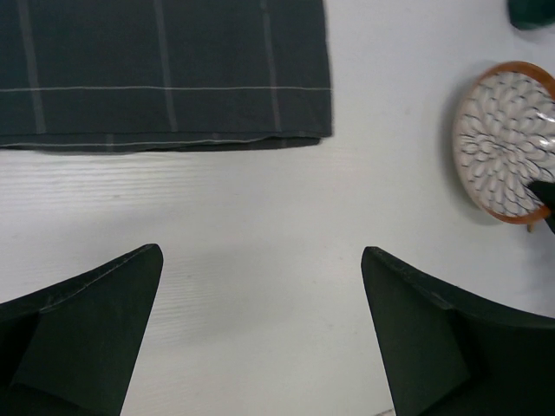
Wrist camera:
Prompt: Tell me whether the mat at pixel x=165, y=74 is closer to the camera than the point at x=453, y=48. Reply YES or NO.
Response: YES

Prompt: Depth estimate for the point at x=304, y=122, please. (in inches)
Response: 13.2 inches

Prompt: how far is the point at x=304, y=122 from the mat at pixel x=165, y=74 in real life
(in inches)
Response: 5.3 inches

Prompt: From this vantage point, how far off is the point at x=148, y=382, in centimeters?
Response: 29.3 centimeters

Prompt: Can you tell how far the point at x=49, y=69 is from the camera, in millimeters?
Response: 245 millimeters

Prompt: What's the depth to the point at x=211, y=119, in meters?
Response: 0.297 meters

